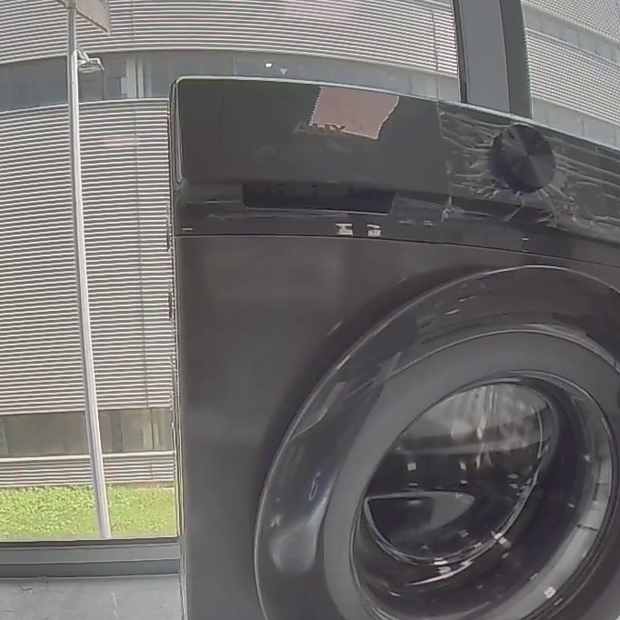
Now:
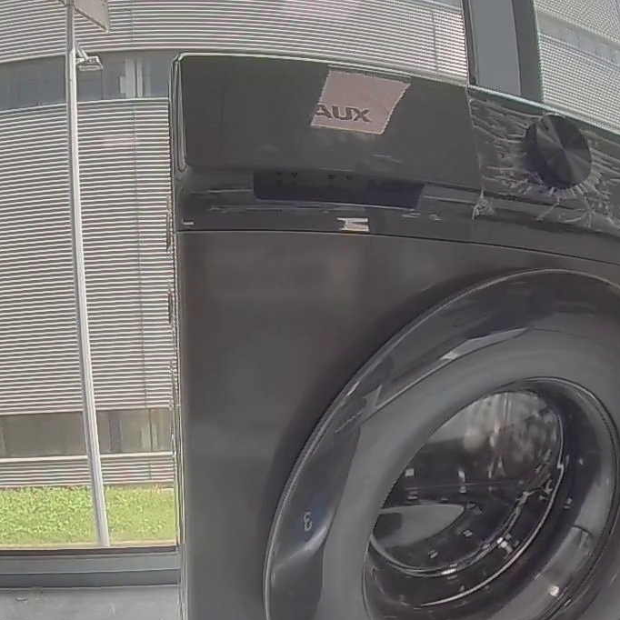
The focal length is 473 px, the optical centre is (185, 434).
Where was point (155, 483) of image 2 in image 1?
[157, 482]
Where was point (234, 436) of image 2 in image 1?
[228, 422]
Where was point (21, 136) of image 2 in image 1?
[25, 136]
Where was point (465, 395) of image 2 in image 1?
[449, 387]
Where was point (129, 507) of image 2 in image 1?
[131, 506]
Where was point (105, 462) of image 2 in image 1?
[106, 461]
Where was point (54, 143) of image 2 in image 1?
[57, 143]
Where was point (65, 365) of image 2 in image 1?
[66, 365]
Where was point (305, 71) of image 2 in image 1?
[297, 89]
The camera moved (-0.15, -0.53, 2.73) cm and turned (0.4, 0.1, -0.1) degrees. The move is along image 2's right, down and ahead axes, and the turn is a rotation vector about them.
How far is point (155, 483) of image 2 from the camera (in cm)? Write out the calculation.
In image 1: (157, 482)
Lens distortion: small
Without the rotation = (157, 482) rotated by (-0.4, -0.1, 0.1) degrees = (156, 485)
Parallax in y = 485 - 483 = 2 px, too small to triangulate
Estimated depth ≈ 107.6 cm
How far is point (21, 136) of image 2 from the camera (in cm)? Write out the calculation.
In image 1: (25, 136)
Lens distortion: too large to triangulate
Estimated depth ≈ 82.5 cm
